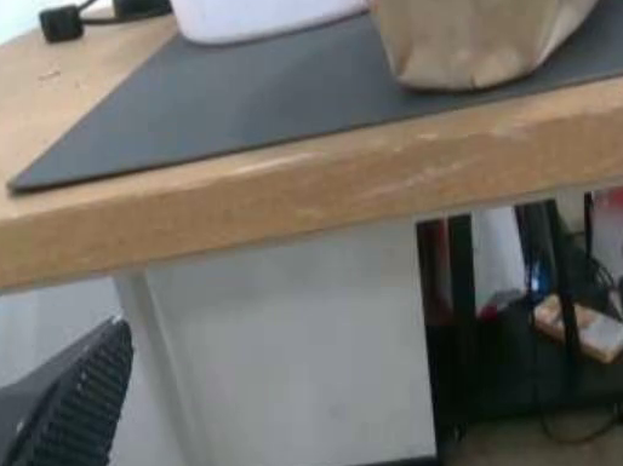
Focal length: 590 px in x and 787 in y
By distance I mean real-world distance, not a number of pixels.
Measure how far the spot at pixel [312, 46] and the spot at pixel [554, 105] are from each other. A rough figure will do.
That's roughly 17 centimeters.

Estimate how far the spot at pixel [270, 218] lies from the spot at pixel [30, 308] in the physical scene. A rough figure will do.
96 centimeters

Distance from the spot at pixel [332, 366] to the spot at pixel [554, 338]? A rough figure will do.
About 49 centimeters apart.

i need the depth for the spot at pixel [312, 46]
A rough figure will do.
35 centimeters from the camera.

